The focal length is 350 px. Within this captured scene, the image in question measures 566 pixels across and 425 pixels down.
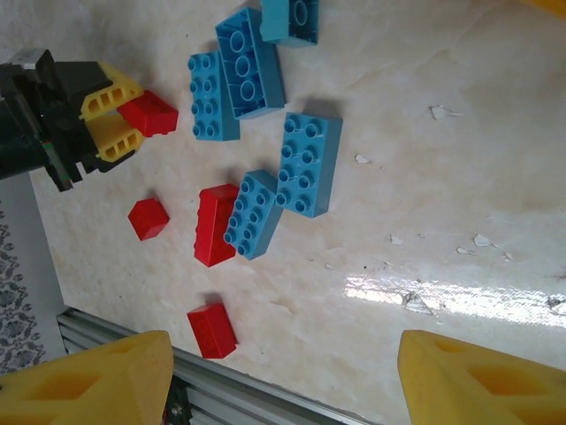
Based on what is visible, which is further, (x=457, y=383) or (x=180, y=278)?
(x=180, y=278)

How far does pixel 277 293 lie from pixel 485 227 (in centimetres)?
16.6

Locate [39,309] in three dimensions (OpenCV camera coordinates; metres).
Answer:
(-0.466, 0.178, 0.658)

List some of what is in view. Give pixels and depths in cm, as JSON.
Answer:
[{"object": "metal rail", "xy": [265, 403], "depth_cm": 33.9}]

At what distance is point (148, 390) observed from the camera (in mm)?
79

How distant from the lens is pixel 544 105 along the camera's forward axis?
0.158m

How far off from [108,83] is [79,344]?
1.814ft

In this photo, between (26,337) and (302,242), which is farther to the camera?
(26,337)

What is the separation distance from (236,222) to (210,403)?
0.255 metres

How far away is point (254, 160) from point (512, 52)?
17.5 cm

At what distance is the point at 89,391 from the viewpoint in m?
0.062

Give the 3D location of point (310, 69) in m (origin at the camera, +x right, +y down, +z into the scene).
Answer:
(0.018, -0.095, 0.225)

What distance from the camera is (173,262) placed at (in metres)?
0.377

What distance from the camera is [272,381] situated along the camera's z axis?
0.320 m

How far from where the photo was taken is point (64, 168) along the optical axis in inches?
11.18

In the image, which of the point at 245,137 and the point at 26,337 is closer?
the point at 245,137

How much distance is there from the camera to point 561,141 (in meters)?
0.157

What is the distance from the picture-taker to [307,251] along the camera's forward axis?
26.1 cm
